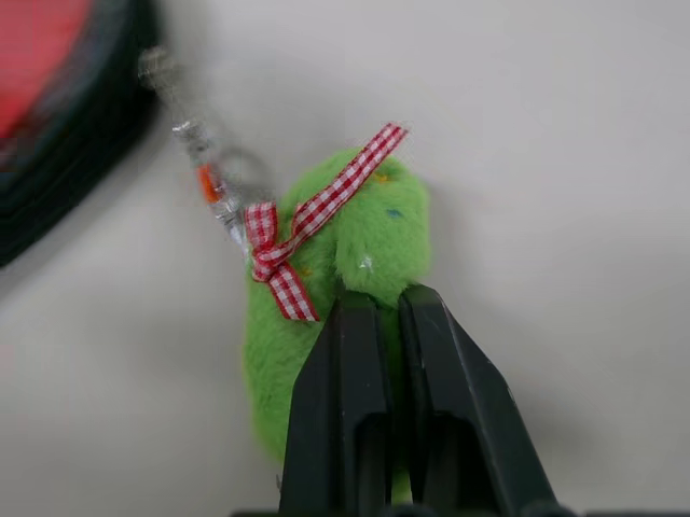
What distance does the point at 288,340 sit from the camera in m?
0.090

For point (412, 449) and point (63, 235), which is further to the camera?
point (63, 235)

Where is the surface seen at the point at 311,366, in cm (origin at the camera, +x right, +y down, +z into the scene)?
(-0.5, 1.8, 7.1)

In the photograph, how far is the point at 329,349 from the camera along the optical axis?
2.93 inches

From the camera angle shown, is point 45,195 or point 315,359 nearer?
point 315,359

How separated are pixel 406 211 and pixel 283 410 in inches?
1.96

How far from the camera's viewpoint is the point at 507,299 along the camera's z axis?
118 millimetres

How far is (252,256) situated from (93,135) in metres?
0.067

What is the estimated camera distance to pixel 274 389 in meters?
0.087

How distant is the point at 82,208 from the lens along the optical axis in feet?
0.426

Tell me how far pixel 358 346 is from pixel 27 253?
0.113 m

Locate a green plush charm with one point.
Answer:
(377, 232)

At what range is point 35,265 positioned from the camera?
0.409ft

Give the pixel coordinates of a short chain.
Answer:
[206,162]

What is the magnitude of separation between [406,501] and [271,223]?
2.45 inches

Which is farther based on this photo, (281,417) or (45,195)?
(45,195)

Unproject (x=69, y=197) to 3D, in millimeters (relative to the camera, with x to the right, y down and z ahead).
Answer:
(-76, -17, 118)

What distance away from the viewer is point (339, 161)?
10.3 centimetres

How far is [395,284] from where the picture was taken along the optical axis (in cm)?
8.7
